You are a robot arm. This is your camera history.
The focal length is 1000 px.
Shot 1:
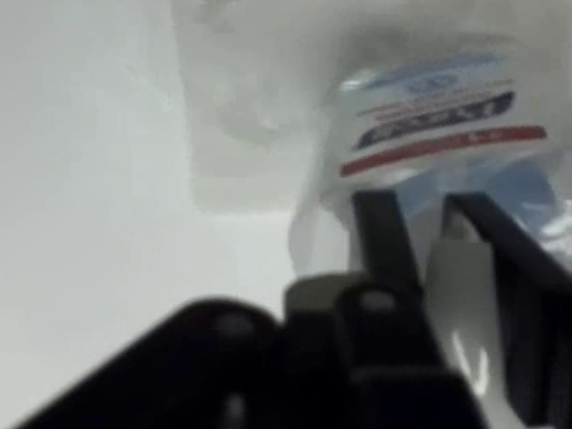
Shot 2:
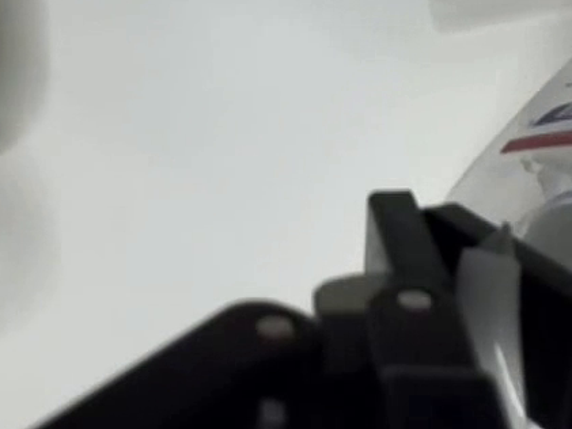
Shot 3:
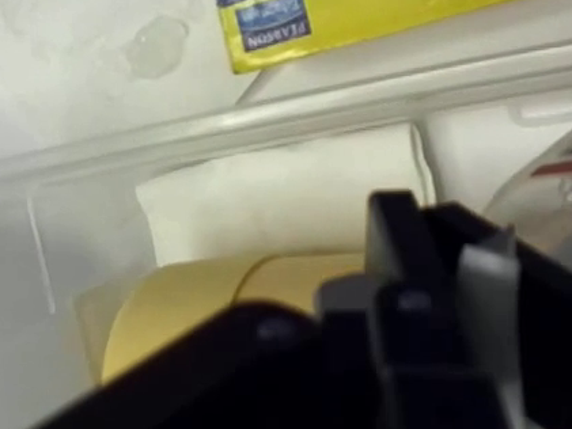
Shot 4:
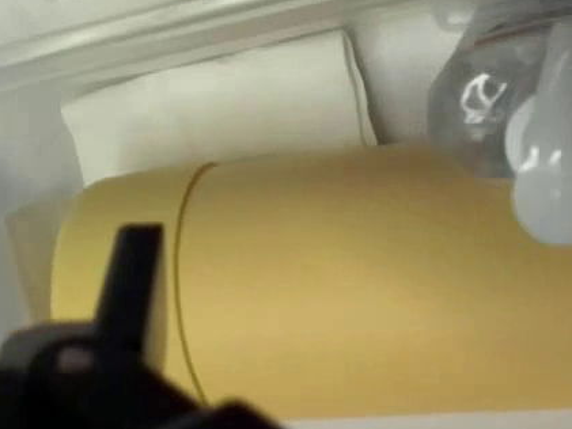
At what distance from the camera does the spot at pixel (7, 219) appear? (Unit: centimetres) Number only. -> 38.9
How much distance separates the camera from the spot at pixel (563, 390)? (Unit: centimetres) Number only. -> 29.4
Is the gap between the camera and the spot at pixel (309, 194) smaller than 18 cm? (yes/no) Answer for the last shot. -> no
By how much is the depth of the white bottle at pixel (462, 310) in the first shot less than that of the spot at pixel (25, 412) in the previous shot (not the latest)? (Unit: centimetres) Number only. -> 20.8
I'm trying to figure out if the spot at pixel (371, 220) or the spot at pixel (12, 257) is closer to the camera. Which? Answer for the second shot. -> spot at pixel (371, 220)
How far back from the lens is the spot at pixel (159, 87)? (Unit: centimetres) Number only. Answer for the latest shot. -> 39.4
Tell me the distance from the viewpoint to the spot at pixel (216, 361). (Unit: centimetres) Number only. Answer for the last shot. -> 32.1
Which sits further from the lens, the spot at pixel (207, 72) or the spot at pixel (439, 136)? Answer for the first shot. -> spot at pixel (207, 72)
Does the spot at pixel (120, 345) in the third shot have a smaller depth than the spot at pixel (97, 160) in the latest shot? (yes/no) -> yes
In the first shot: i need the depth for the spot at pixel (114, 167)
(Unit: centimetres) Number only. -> 33.2
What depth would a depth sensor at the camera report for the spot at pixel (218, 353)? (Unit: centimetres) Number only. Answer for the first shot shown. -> 11.6
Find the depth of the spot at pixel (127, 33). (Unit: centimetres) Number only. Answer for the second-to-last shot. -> 40.5
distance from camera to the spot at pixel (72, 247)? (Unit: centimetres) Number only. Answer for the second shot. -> 45.3
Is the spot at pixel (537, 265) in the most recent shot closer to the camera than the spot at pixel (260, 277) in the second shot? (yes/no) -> yes
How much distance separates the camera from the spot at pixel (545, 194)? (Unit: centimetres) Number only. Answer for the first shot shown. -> 19.9
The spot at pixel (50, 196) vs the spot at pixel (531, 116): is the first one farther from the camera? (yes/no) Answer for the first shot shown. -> yes
